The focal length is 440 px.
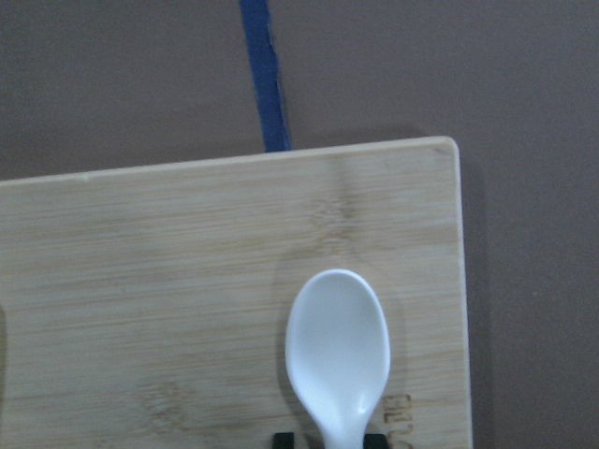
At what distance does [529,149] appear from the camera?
6.03 inches

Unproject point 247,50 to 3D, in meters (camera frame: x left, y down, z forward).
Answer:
(0.018, -0.060, 0.147)

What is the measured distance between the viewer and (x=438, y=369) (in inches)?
5.76

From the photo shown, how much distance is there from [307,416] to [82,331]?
80 millimetres

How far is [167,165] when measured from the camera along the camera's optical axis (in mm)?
138

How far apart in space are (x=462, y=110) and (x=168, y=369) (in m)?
0.133

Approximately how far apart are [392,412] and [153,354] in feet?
0.272

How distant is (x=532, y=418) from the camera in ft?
0.548

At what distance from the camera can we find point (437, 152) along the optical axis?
5.39 inches

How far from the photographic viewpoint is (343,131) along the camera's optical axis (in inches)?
5.95

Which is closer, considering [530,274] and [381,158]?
[381,158]

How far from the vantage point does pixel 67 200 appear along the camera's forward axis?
0.453 feet

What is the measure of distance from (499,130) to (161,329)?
0.134 metres

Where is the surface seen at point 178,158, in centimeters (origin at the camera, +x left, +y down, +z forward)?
(4.2, -2.4, 15.2)

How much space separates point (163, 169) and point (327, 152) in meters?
0.052

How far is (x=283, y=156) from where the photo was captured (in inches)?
5.41

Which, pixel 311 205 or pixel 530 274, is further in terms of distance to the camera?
pixel 530 274

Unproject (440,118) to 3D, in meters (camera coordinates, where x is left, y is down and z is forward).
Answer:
(-0.049, -0.038, 0.151)

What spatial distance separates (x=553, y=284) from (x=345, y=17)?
0.121 m

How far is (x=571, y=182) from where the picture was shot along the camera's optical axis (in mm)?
155
